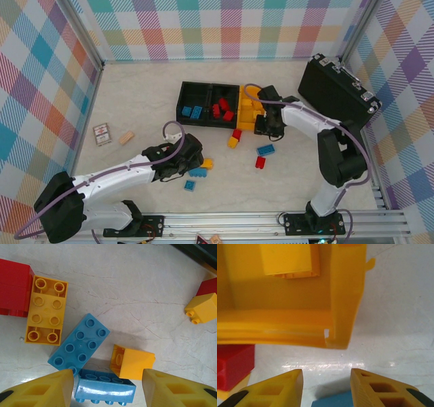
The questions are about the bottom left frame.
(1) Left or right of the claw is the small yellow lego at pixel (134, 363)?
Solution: Right
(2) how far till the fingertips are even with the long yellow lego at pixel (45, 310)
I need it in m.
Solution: Approx. 0.051 meters
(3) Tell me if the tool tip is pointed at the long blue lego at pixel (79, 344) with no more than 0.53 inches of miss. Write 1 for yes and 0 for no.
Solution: 0
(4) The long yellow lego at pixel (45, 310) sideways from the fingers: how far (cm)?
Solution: Left 5.8 centimeters
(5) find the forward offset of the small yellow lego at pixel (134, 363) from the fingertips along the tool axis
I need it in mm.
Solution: Approx. 42 millimeters
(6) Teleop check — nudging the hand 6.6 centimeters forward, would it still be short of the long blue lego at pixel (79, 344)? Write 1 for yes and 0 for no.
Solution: 0
